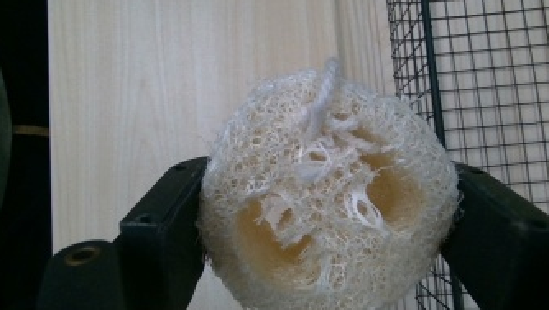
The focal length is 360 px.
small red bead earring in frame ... Nope
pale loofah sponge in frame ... Yep
